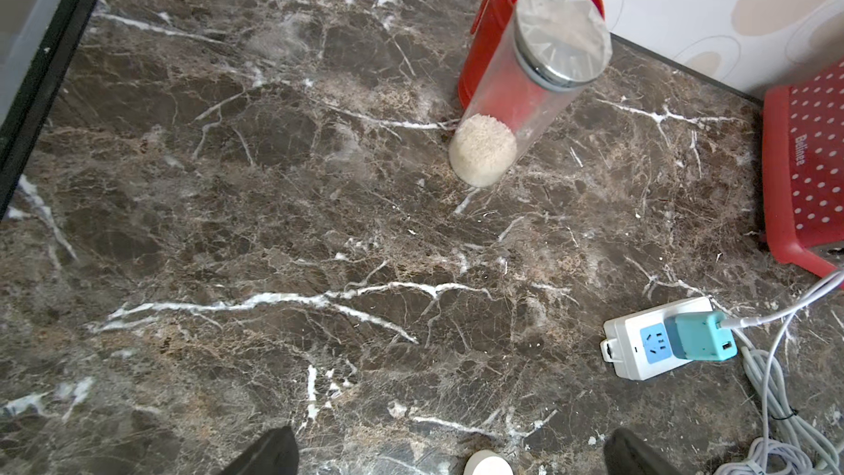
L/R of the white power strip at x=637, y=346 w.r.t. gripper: right
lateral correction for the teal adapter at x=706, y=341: right
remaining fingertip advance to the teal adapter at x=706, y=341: 17.2 centimetres
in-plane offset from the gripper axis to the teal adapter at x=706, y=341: right 24.3 centimetres and down 10.4 centimetres
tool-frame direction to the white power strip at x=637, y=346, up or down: down
